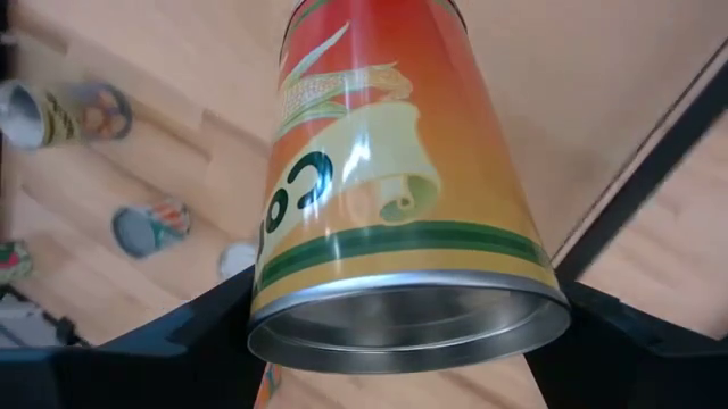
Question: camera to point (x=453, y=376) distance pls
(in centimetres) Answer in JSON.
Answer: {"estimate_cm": 40.0}

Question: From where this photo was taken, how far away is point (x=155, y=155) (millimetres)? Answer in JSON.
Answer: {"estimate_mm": 456}

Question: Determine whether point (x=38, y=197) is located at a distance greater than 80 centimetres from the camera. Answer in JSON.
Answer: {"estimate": false}

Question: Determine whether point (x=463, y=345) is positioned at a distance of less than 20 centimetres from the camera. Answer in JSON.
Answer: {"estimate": true}

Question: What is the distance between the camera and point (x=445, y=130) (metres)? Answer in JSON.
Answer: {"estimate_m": 0.076}

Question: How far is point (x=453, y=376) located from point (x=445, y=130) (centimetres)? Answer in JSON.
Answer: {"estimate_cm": 38.9}

